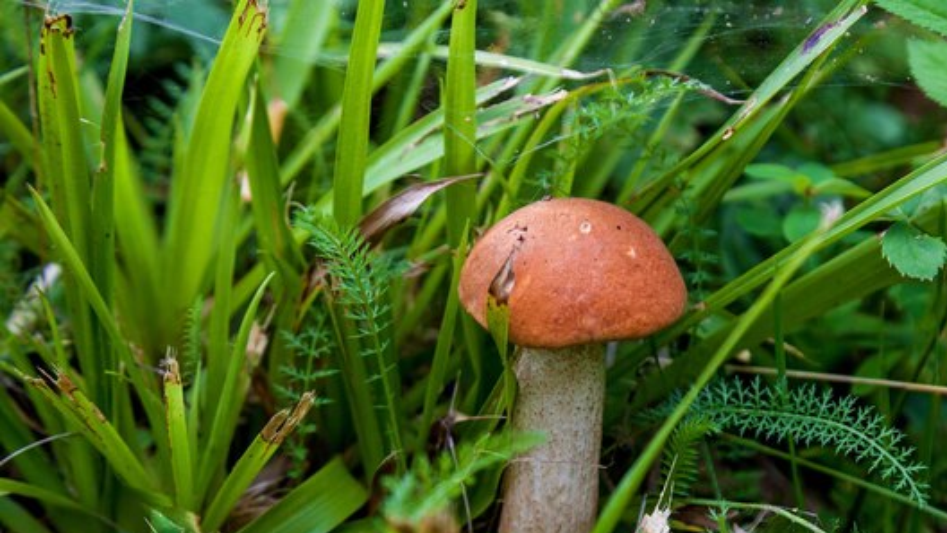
- Estimate the distance that separates the mushroom at (560,374) and the orange mushroom cap at (573,275). (Unit: inches)
- 2.0in
- Estimate the distance that separates the mushroom stem at (549,487) and the fern frond at (816,426). (Unit: inches)
- 3.5in
- Estimate the distance that separates the point at (67,153) and the point at (445,436). (Unit: inches)
- 5.9in
- Estimate the distance that separates the point at (88,232) and the point at (497,157). (Unit: inches)
- 5.7in
- How far does the mushroom stem lie from the point of view of this shot (inches)?
- 21.4in
- How far away from the viewer does the orange mushroom cap sit (inches)?
- 19.2in
- What distance is the fern frond at (816,426) from the camera at (inches)?
- 21.8in
